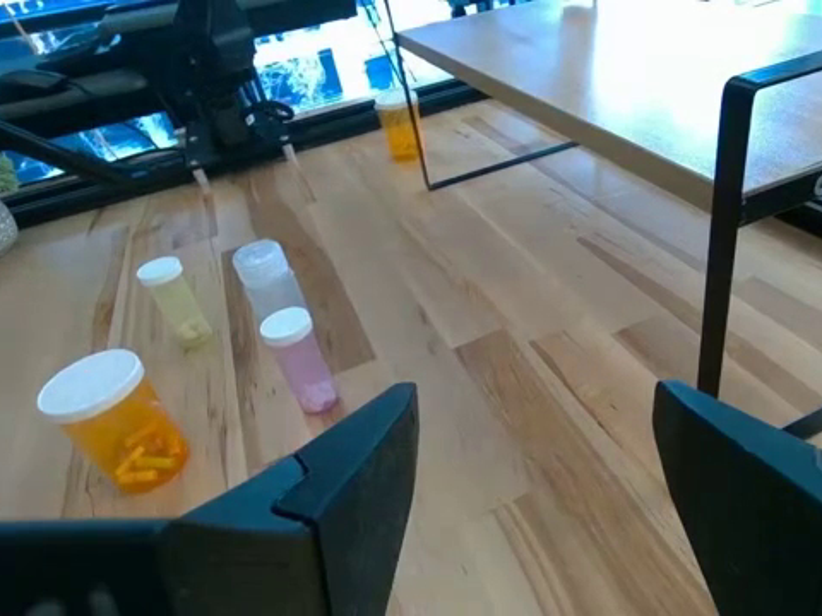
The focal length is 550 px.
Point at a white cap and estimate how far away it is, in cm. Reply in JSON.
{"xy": [98, 379], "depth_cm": 26.9}
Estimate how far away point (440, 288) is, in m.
0.412
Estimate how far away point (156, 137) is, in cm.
76.8
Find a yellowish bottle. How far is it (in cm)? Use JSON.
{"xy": [160, 274], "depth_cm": 36.2}
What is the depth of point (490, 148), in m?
0.628
